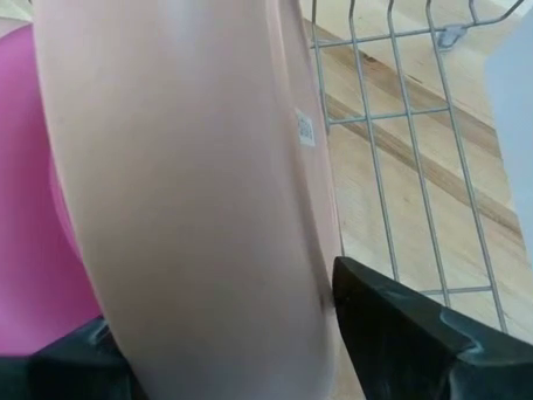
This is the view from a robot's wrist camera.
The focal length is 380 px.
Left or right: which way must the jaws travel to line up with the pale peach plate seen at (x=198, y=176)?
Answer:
Left.
